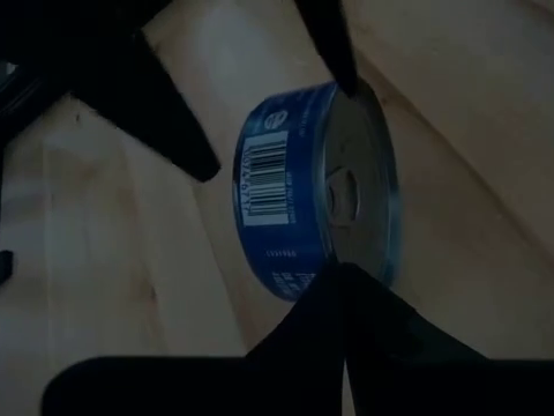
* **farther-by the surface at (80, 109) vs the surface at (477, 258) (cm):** 22.3
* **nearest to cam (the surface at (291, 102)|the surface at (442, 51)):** surface at (291, 102)
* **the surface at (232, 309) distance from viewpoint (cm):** 20.3
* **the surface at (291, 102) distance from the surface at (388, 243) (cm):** 7.8
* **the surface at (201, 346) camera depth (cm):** 20.3
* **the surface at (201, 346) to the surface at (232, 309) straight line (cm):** 2.6
